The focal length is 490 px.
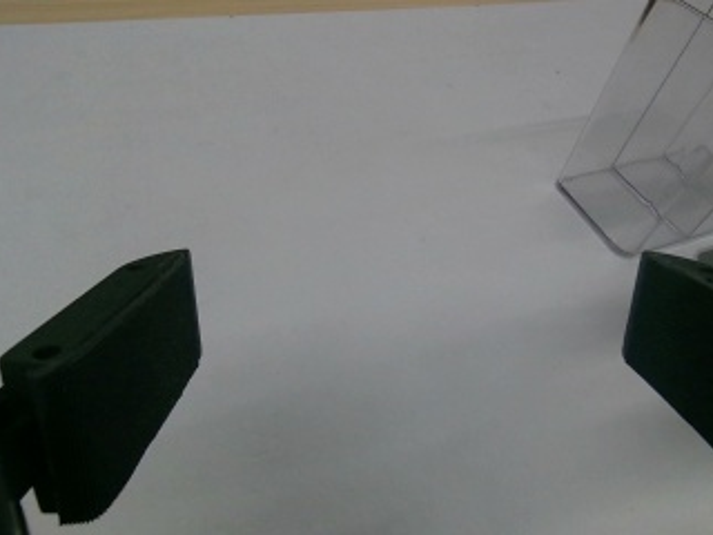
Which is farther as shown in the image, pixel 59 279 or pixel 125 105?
pixel 125 105

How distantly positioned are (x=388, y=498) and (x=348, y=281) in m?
0.087

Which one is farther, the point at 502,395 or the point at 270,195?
the point at 270,195

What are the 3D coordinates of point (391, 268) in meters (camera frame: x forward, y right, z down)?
(0.214, 0.016, 0.001)

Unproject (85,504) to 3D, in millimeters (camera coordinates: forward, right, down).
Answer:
(66, -36, 32)

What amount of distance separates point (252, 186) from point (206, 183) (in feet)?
0.072

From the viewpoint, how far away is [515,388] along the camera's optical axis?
18.2cm

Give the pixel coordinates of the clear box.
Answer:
(689, 123)

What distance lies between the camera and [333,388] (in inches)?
6.97

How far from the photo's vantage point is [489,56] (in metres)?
0.343

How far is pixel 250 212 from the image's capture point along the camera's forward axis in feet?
0.748

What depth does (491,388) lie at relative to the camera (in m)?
0.181

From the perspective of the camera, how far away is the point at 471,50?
1.133 feet

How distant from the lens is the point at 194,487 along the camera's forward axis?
0.154 metres

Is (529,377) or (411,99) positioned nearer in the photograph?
(529,377)

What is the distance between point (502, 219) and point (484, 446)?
0.382 feet

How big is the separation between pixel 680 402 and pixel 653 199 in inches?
6.18

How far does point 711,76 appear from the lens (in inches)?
6.67
